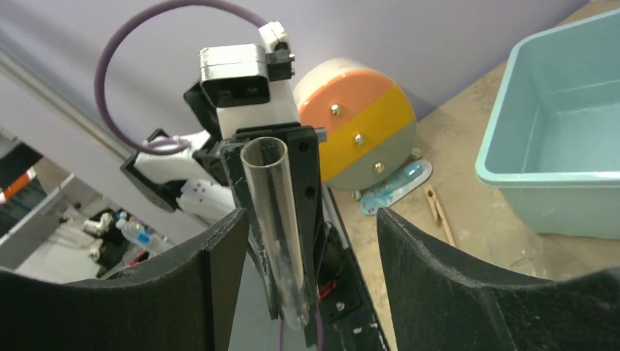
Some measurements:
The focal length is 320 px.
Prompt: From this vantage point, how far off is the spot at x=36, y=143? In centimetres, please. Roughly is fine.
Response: About 73 centimetres.

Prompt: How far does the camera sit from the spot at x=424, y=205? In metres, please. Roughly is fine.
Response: Looks like 0.58 metres.

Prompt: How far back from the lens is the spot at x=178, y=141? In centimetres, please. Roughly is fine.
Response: 43 centimetres or so.

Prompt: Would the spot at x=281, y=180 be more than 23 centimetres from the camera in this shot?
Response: Nope.

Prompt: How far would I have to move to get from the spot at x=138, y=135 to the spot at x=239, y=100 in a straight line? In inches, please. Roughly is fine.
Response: About 24 inches, straight-line.

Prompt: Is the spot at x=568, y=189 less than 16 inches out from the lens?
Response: Yep.

